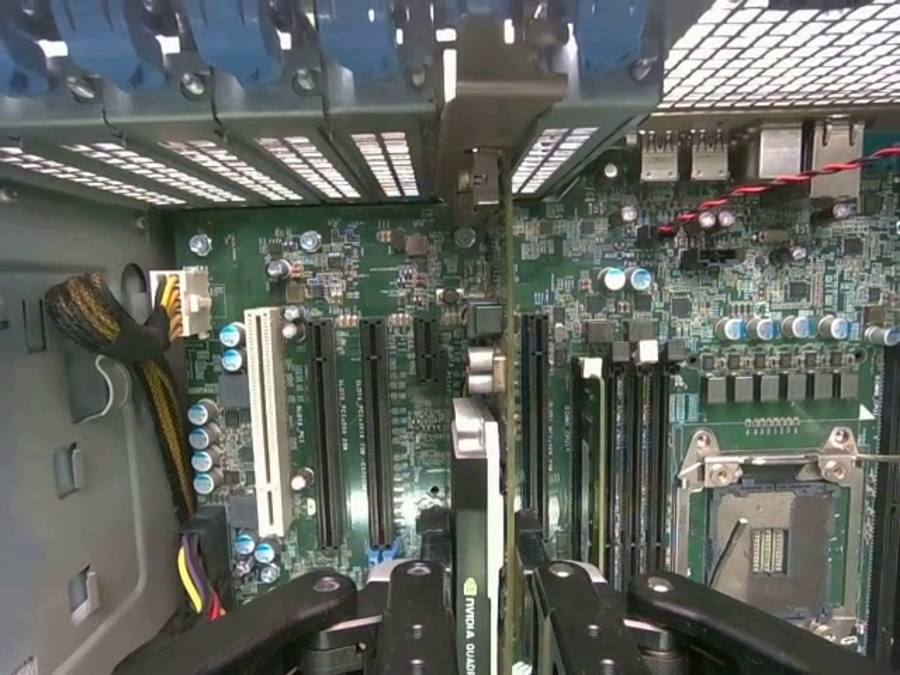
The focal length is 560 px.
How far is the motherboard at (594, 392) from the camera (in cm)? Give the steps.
Actual size ≈ 27.7 cm
Edge pixels: (188, 367), (884, 411)
Size in the image = sqrt((884 - 188)^2 + (411 - 367)^2) = 697 px
Distance from the camera = focal length * actual size / size in the image = 560 * 27.7 / 697 = 22.3 cm
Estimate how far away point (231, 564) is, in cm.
21.7
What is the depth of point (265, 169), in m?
0.15
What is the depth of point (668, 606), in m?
0.09
